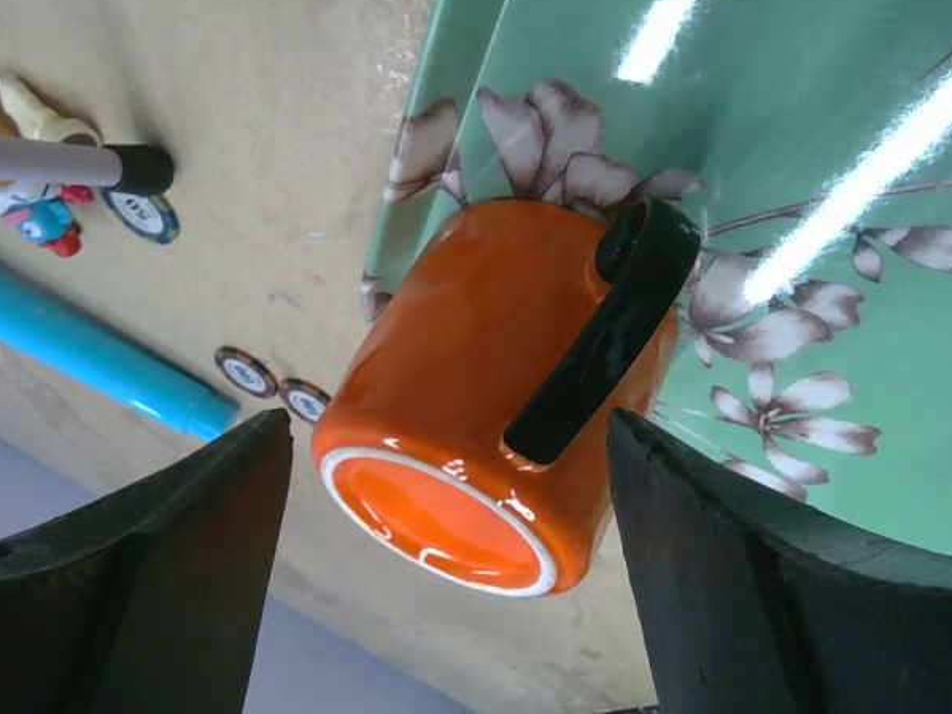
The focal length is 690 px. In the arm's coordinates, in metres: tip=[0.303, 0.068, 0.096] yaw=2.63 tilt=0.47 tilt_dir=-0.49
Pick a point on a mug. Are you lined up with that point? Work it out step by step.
Mug: at (480, 412)
Going straight down, the gripper lands at: (493, 383)
Offset right in the picture ≈ 0.001 m
Offset up in the picture ≈ -0.003 m
Picture right, in the arm's axes = (cos(yaw), sin(yaw)) = (cos(2.63), sin(2.63)) = (-0.872, 0.490)
Picture up, in the arm's axes = (-sin(yaw), cos(yaw)) = (-0.490, -0.872)
Move = offset right · picture right + offset up · picture up = 0.001 · (-0.872, 0.490) + (-0.003) · (-0.490, -0.872) = (0.001, 0.003) m
New position = tip + move = (0.303, 0.068) + (0.001, 0.003) = (0.304, 0.071) m
Length of the move = √(0.001² + 0.003²) = 0.003 m
Lined up (within 0.02 m)? 0.003 < 0.02, so yes
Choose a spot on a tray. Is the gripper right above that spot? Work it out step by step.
Tray: at (847, 267)
Going straight down, the gripper lands at: (493, 383)
Offset right in the picture ≈ 0.068 m
Offset up in the picture ≈ 0.014 m
Picture right, in the arm's axes = (cos(yaw), sin(yaw)) = (cos(2.63), sin(2.63)) = (-0.872, 0.490)
Picture up, in the arm's axes = (-sin(yaw), cos(yaw)) = (-0.490, -0.872)
Move = offset right · picture right + offset up · picture up = 0.068 · (-0.872, 0.490) + 0.014 · (-0.490, -0.872) = (-0.066, 0.021) m
New position = tip + move = (0.303, 0.068) + (-0.066, 0.021) = (0.237, 0.089) m
Length of the move = √((-0.066)² + 0.021²) = 0.069 m
Lined up (within 0.02 m)? 0.069 ≥ 0.02, so no
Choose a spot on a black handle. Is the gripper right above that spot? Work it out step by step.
Black handle: at (599, 333)
Going straight down, the gripper lands at: (493, 383)
Offset right in the picture ≈ 0.020 m
Offset up in the picture ≈ 0.019 m
Picture right, in the arm's axes = (cos(yaw), sin(yaw)) = (cos(2.63), sin(2.63)) = (-0.872, 0.490)
Picture up, in the arm's axes = (-sin(yaw), cos(yaw)) = (-0.490, -0.872)
Move = offset right · picture right + offset up · picture up = 0.020 · (-0.872, 0.490) + 0.019 · (-0.490, -0.872) = (-0.027, -0.007) m
New position = tip + move = (0.303, 0.068) + (-0.027, -0.007) = (0.276, 0.061) m
Length of the move = √((-0.027)² + (-0.007)²) = 0.028 m
Lined up (within 0.02 m)? 0.028 ≥ 0.02, so no
